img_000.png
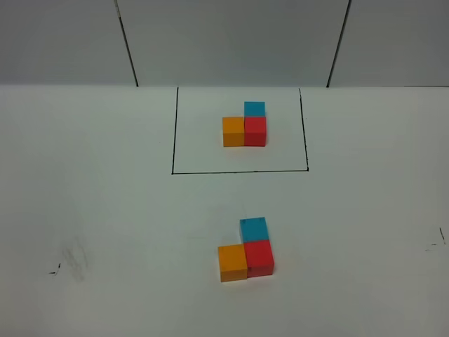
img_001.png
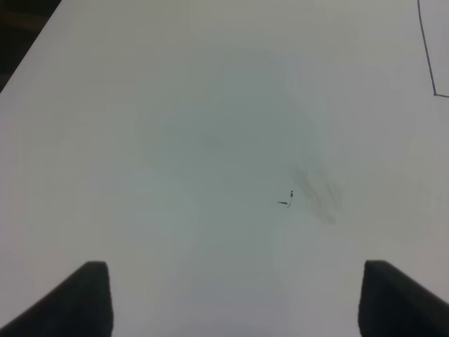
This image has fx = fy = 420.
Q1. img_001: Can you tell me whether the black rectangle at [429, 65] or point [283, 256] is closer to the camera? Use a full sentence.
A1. Of the black rectangle at [429, 65] and point [283, 256], the camera is closer to point [283, 256].

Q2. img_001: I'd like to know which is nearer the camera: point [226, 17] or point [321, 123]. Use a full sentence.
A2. Of point [226, 17] and point [321, 123], the lower depth value goes to point [321, 123].

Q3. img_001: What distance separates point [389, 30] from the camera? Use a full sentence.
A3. The camera sees point [389, 30] at a depth of 0.569 m.

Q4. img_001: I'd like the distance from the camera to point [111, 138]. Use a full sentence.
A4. The camera is separated from point [111, 138] by 0.439 m.

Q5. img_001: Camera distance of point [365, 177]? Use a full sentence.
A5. Point [365, 177] appears at a camera distance of 0.430 m.

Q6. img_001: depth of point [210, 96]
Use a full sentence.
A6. Measured from the camera, point [210, 96] is 0.479 m away.

